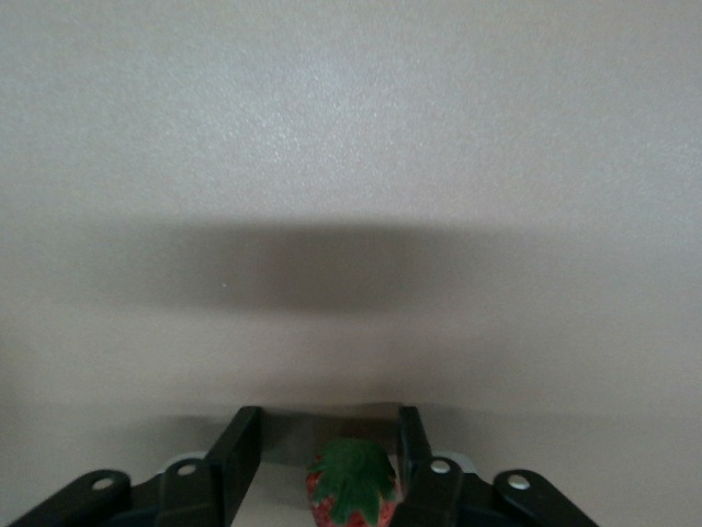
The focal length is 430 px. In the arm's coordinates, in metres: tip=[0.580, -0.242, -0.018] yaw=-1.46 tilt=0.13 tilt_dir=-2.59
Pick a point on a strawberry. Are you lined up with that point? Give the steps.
Strawberry: pixel (352, 482)
Where the gripper would land: (327, 429)
Gap right in the picture: about 0.008 m
Gap up in the picture: about 0.002 m
Picture right, in the arm's axes = (cos(yaw), sin(yaw)) = (cos(-1.46), sin(-1.46)) = (0.111, -0.994)
Picture up, in the arm's axes = (-sin(yaw), cos(yaw)) = (0.994, 0.111)
Move = gap right * picture right + gap up * picture up = 0.008 * (0.111, -0.994) + 0.002 * (0.994, 0.111) = (0.003, -0.008) m
New position = tip + move = (0.580, -0.242) + (0.003, -0.008) = (0.583, -0.250) m
Length of the move = sqrt(0.003^2 + (-0.008)^2) = 0.009 m
Lined up (within 0.02 m)? 0.009 < 0.02, so yes
